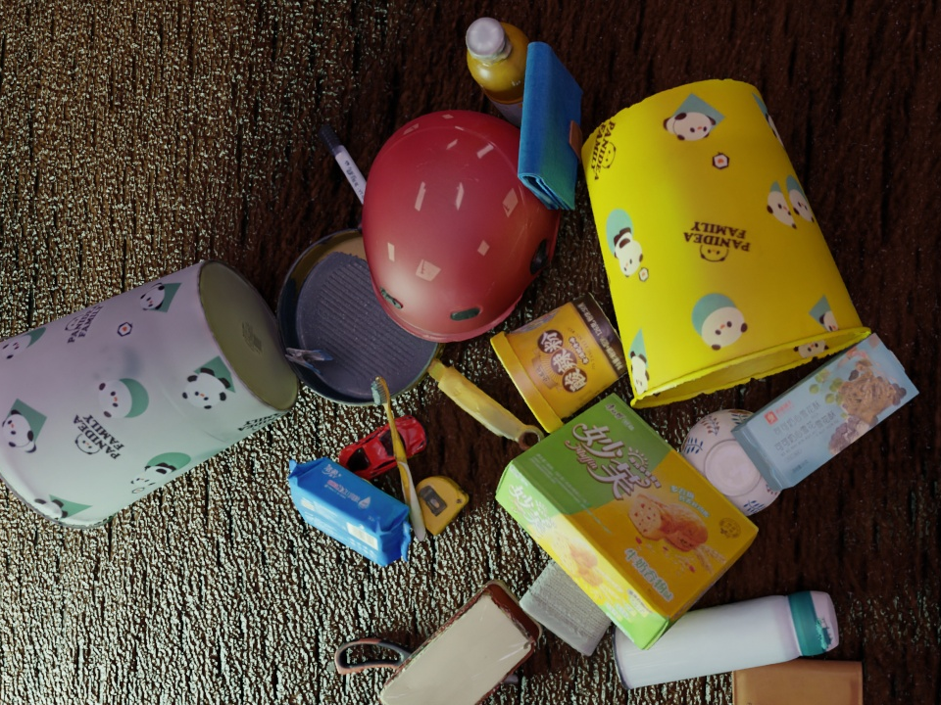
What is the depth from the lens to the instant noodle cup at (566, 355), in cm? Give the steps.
Edge pixels: (515, 388), (613, 326)
Physical size across the view ≈ 12.0 cm
Size in the image = sqrt((613 - 515)^2 + (388 - 326)^2) = 116 px
Focal length ≈ 900 px
Depth = focal length * physical size / size in the image = 900 * 12.0 / 116 = 93.1 cm
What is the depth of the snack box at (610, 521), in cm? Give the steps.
Edge pixels: (544, 438), (702, 595)
Physical size across the view ≈ 21.9 cm
Size in the image = sqrt((702 - 544)^2 + (595 - 438)^2) = 223 px
Depth = focal length * physical size / size in the image = 900 * 21.9 / 223 = 88.4 cm
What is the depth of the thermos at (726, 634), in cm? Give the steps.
Edge pixels: (615, 661), (836, 617)
Physical size across the view ≈ 23.0 cm
Size in the image = sqrt((836 - 615)^2 + (661 - 617)^2) = 225 px
Depth = focal length * physical size / size in the image = 900 * 23.0 / 225 = 92.0 cm
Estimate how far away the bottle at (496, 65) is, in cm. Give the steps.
Edge pixels: (516, 26), (507, 120)
Physical size across the view ≈ 9.4 cm
Size in the image = sqrt((516 - 507)^2 + (120 - 26)^2) = 94 px
Depth = focal length * physical size / size in the image = 900 * 9.4 / 94 = 90.0 cm
